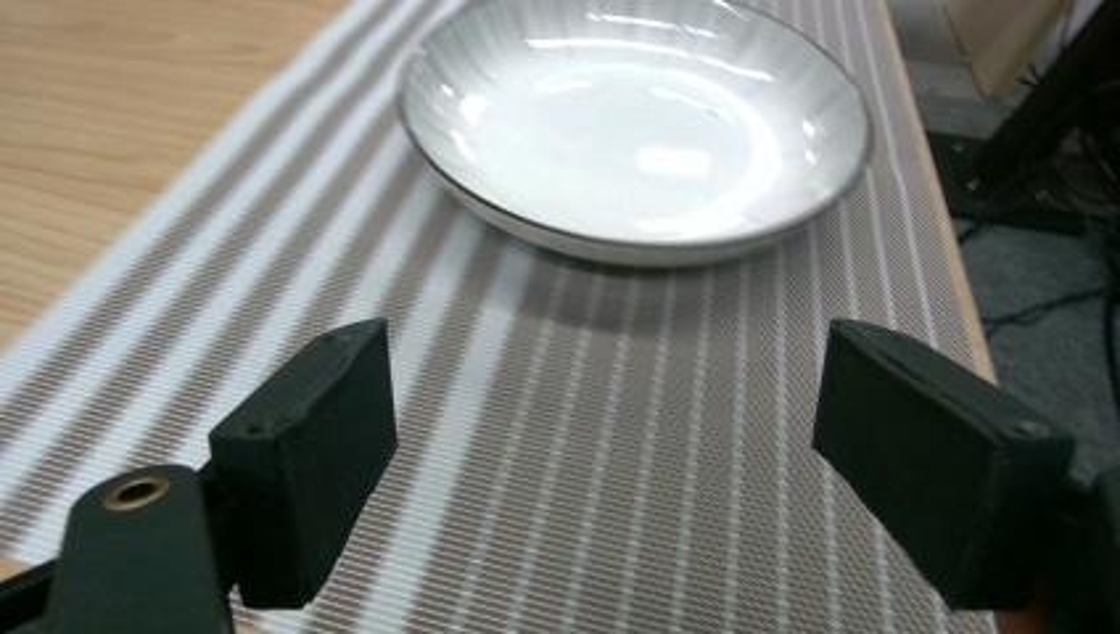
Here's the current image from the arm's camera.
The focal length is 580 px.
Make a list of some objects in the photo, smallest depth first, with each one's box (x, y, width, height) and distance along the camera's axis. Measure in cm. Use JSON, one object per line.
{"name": "striped cloth placemat", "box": [0, 0, 991, 631], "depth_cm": 16.5}
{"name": "white ceramic plate", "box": [399, 0, 473, 267], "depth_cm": 25.3}

